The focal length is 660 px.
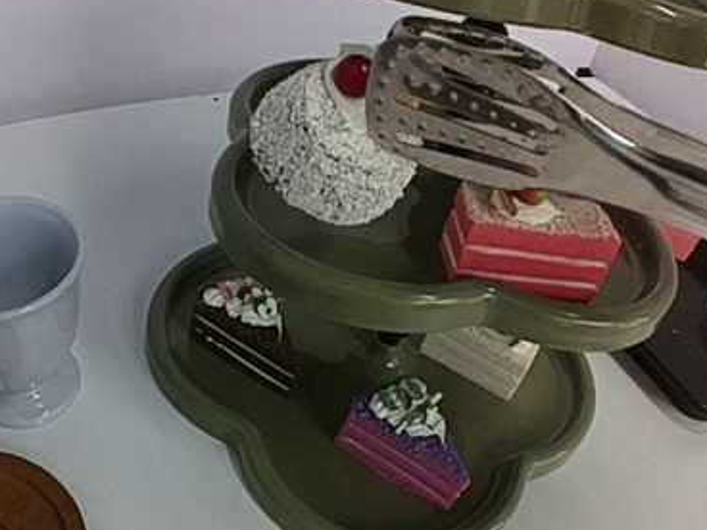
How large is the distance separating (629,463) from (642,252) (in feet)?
0.534

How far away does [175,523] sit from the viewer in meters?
0.289

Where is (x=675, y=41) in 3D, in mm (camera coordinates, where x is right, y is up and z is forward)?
(103, 72, 183)

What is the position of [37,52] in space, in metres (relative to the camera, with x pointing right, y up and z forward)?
(-0.274, 0.195, 0.513)

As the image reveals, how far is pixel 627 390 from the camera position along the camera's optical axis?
435 mm

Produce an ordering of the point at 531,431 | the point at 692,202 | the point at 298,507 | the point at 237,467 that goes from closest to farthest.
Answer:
the point at 692,202, the point at 298,507, the point at 237,467, the point at 531,431

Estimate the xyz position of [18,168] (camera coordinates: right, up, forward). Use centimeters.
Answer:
(-26.4, 8.3, 46.9)

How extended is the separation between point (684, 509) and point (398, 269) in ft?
0.901

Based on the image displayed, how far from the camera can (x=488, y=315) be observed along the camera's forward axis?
0.794 ft

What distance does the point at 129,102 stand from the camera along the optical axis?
60.4 centimetres

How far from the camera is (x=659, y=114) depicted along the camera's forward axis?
2.993ft

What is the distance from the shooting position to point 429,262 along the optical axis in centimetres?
26.0

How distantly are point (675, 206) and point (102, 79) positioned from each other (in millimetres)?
538

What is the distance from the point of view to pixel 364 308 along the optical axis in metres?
0.228

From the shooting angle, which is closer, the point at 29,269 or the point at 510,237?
the point at 510,237

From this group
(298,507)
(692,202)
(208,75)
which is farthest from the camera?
(208,75)

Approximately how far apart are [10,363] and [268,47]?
47.6 centimetres

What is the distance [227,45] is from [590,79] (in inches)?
23.20

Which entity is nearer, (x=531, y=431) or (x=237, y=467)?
(x=237, y=467)

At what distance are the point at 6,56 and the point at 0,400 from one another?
34.9 cm

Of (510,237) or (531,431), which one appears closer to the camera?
(510,237)

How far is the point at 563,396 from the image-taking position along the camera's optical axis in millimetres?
404

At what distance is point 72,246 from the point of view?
289 millimetres
